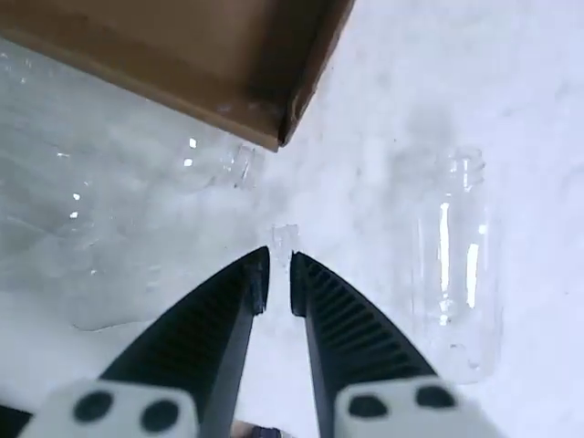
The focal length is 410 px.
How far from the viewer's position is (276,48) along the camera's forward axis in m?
0.175

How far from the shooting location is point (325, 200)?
0.204 m

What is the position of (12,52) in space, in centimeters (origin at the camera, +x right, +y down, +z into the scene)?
(-12.8, -7.4, 18.1)

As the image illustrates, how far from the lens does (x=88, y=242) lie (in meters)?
0.218

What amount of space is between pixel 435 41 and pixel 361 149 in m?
0.054

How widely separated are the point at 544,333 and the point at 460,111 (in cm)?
13.5

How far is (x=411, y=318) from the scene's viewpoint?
22.8 cm

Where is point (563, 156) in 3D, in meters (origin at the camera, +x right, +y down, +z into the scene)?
(0.122, -0.029, 0.191)

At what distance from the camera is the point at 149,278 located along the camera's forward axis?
0.226 m

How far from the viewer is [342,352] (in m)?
0.093

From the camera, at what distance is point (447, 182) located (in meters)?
0.198

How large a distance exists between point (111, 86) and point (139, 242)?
7.9 centimetres

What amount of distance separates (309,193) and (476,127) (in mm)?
82

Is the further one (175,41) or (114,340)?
(114,340)

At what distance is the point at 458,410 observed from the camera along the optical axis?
0.243 ft

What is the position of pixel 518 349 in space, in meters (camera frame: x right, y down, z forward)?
(0.123, 0.074, 0.234)

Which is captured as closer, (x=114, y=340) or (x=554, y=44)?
(x=554, y=44)

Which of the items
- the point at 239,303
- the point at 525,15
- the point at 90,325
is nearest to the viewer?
the point at 239,303

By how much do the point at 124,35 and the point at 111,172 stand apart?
0.208ft

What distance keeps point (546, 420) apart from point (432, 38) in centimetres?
23.8

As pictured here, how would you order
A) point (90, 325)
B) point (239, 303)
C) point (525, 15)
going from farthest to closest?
1. point (90, 325)
2. point (525, 15)
3. point (239, 303)

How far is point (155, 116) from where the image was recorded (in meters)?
0.191
